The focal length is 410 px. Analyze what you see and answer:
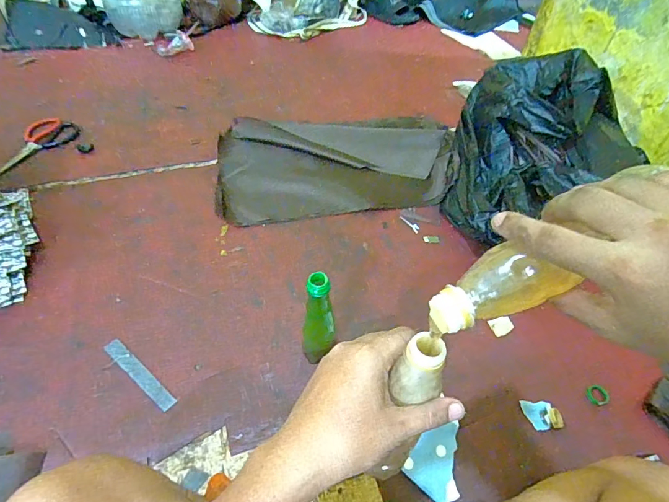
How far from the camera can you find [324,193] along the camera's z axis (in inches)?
38.49

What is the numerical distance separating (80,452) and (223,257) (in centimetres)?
39.2

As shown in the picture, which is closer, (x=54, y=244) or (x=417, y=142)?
(x=54, y=244)

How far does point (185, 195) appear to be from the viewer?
952mm

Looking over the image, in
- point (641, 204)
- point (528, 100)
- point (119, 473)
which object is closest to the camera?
point (641, 204)

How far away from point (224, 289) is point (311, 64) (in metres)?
1.077

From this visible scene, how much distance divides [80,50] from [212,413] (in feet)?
5.138

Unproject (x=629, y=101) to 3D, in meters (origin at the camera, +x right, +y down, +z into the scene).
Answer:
(0.830, -0.420, 1.138)

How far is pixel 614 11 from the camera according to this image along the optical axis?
1119mm

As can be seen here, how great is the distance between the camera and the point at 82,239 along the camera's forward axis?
0.827 m

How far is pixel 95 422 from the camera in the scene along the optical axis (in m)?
0.619

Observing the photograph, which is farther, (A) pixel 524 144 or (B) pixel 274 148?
(B) pixel 274 148

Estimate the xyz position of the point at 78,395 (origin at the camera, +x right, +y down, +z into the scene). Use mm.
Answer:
(-402, 227, 649)

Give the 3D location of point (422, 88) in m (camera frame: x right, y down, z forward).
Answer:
(0.302, -0.558, 1.402)

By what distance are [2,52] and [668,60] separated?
2.086m

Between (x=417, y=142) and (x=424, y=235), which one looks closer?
(x=424, y=235)

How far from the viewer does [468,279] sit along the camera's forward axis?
261mm

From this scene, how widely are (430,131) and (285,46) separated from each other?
0.811m

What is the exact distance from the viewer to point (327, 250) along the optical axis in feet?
2.827

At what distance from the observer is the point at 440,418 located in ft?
0.992

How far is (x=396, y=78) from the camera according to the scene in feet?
4.850

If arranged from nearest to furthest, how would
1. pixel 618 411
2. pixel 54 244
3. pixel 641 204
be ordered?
pixel 641 204 < pixel 618 411 < pixel 54 244

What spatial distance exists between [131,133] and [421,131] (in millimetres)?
807
